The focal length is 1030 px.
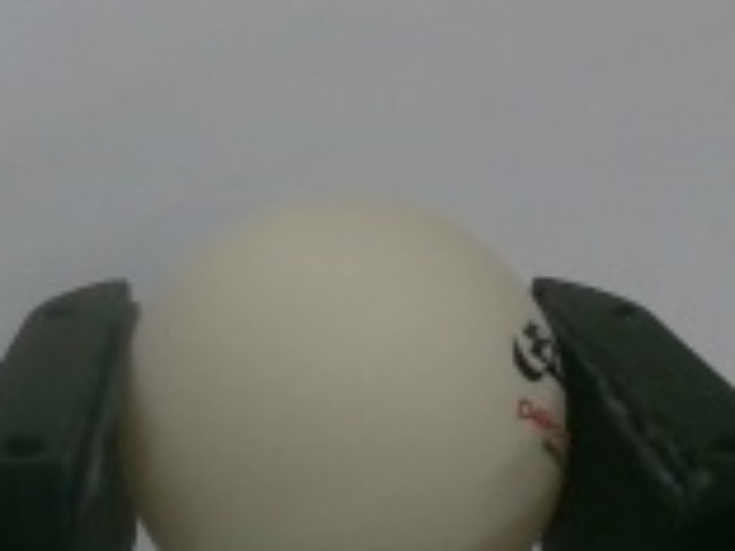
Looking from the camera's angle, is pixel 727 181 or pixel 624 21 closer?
pixel 727 181

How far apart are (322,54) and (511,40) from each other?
0.168 ft

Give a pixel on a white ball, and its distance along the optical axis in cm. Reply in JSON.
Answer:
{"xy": [341, 421], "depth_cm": 7.0}

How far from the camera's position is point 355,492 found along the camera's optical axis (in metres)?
0.071

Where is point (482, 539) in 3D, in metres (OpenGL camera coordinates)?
(0.008, -0.019, -0.074)

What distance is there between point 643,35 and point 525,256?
0.087 metres

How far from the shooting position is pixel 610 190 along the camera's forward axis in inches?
9.93

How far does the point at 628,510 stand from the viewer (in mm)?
69

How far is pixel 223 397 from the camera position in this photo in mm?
72

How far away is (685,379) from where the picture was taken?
73 mm

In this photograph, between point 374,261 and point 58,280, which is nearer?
point 374,261

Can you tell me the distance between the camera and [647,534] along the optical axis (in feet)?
0.219

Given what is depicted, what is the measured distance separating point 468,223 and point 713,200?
0.063m

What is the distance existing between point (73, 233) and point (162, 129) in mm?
36

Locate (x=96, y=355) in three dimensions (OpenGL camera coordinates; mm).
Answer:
(-21, -6, -75)

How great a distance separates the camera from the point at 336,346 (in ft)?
0.231

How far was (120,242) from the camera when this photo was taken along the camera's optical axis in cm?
21.4

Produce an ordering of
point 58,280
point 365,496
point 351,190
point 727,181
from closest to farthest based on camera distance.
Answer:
1. point 365,496
2. point 58,280
3. point 351,190
4. point 727,181
